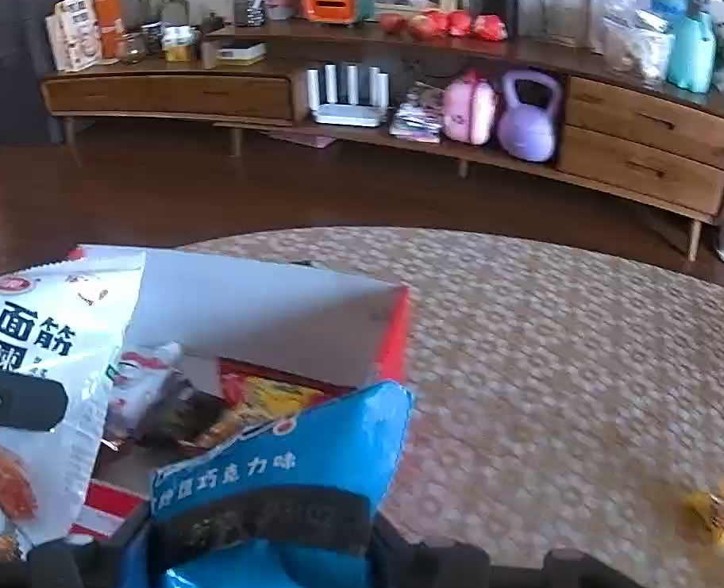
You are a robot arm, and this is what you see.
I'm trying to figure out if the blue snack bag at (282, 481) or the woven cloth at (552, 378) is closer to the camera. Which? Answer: The blue snack bag.
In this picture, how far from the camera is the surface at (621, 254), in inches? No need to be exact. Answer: Roughly 63 inches.
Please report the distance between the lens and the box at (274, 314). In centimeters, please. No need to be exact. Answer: Roughly 46 centimeters.
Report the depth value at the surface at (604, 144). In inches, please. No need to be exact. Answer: Roughly 61 inches.
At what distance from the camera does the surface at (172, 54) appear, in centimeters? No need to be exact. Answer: Roughly 198 centimeters.
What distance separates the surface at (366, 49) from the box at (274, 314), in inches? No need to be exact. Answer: Roughly 63 inches.
